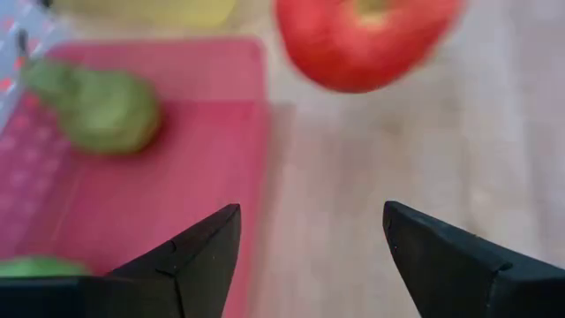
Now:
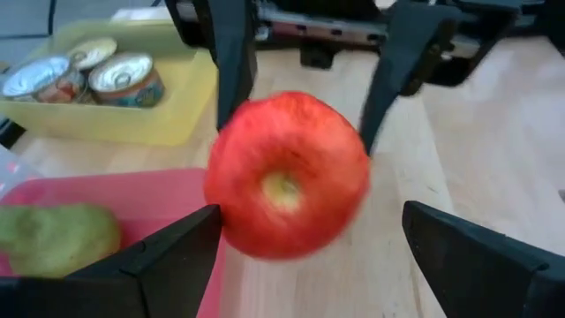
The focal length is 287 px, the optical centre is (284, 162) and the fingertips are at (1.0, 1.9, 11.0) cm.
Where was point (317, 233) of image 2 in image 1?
[396, 61]
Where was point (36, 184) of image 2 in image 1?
[74, 44]
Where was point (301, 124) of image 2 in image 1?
out of view
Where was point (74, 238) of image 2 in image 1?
[117, 104]
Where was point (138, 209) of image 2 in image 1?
[181, 85]
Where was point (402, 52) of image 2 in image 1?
out of view
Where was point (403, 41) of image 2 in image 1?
out of view
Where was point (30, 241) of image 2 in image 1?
[75, 98]
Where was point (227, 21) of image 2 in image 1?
out of view
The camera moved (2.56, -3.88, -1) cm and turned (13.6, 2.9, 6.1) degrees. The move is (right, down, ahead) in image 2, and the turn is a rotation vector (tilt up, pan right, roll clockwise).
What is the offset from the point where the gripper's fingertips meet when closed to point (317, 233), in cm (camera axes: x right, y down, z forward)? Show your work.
In image 1: (396, 61)
Lens distortion: small
Corrected for the turn = (396, 61) rotated by (-13.6, -2.9, -6.1) degrees = (367, 124)
Shift in y = 124 - 233 = -109 px
Pixels from centre = 124 - 162 = -38 px
Depth = (focal length * move down - pixels from centre * move ahead) / shift = (287 * (-3.88) - (-38) * (-1)) / (-109) = (-1113.56 - 38) / (-109) = -1151.56 / (-109) = 10.6 cm
Right of the camera = (x - centre x) * depth / focal length = (317 - 284) * 10.6 / 287 = 1.2 cm
Down from the camera = (y - centre y) * depth / focal length = (233 - 162) * 10.6 / 287 = 2.6 cm
Offset = (right, down, depth) - fingertips = (1.2, 2.6, 10.6) - (1.0, 1.9, 11.0) = (0.2, 0.7, -0.4) cm
Between the fingers? yes
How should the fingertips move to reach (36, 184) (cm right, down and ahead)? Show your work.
In image 1: (74, 44)
Lens distortion: small
Corrected for the turn = (74, 44) rotated by (-13.6, -2.9, -6.1) degrees = (56, 137)
Shift in y = 137 - 184 = -47 px
Pixels from centre = 137 - 162 = -25 px
Depth = (focal length * move down - pixels from centre * move ahead) / shift = (287 * (-3.88) - (-25) * (-1)) / (-47) = (-1113.56 - 25) / (-47) = -1138.56 / (-47) = 24.2 cm
Right of the camera: about -21.2 cm
Down from the camera: about 1.9 cm
Offset = (right, down, depth) - fingertips = (-21.2, 1.9, 24.2) - (1.0, 1.9, 11.0) = (-22.2, 0.0, 13.2) cm
Between the fingers? no
